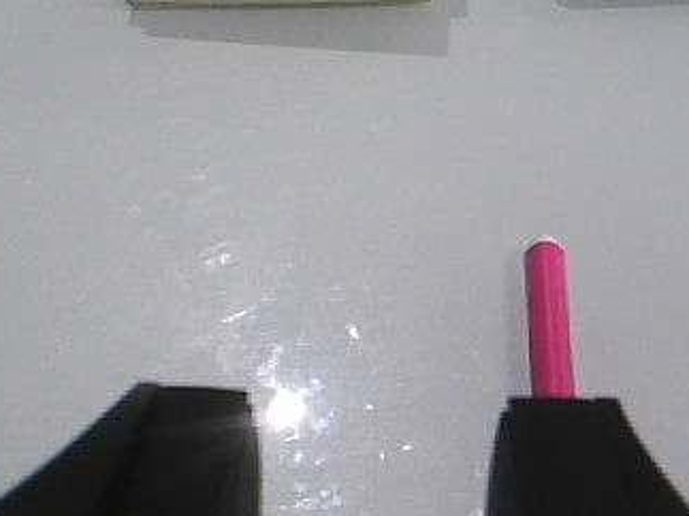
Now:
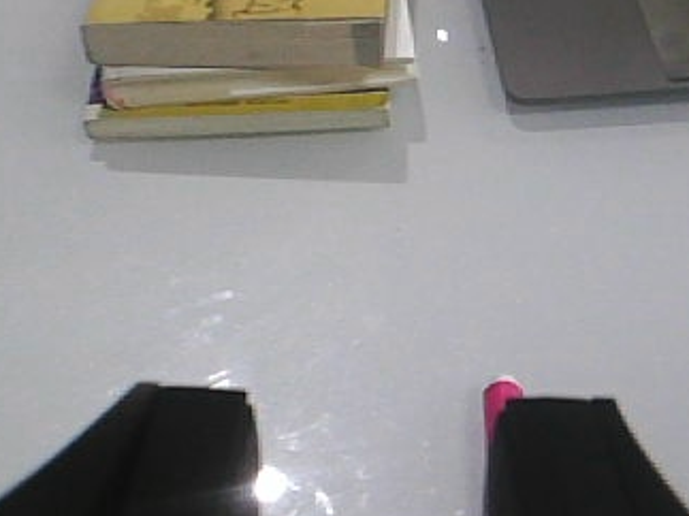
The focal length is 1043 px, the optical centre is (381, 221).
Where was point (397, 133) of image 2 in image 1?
[439, 7]
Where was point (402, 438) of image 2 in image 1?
[441, 299]
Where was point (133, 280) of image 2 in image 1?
[171, 142]
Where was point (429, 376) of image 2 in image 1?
[469, 241]
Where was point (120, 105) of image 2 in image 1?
out of view
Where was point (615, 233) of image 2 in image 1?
[659, 109]
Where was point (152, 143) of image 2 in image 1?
[189, 12]
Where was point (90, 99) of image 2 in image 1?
out of view
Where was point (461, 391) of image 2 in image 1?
[501, 256]
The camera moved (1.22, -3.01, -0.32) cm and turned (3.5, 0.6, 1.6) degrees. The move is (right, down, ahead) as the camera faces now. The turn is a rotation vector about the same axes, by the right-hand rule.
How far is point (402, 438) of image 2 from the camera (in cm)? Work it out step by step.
In image 1: (441, 299)
Lens distortion: small
Corrected for the turn = (441, 299) rotated by (-3.5, -0.6, -1.6) degrees = (433, 362)
Shift in y = 362 - 438 = -76 px
Pixels from centre = 362 - 221 = 141 px
Depth = (focal length · move down - pixels from centre · move ahead) / shift = (1043 · (-3.01) - 141 · (-0.32)) / (-76) = (-3139.43 - (-45.12)) / (-76) = -3094.31 / (-76) = 40.7 cm
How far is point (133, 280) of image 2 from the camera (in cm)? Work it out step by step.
In image 1: (171, 142)
Lens distortion: small
Corrected for the turn = (171, 142) rotated by (-3.5, -0.6, -1.6) degrees = (159, 212)
Shift in y = 212 - 280 = -68 px
Pixels from centre = 212 - 221 = -9 px
Depth = (focal length · move down - pixels from centre · move ahead) / shift = (1043 · (-3.01) - (-9) · (-0.32)) / (-68) = (-3139.43 - 2.88) / (-68) = -3142.31 / (-68) = 46.2 cm
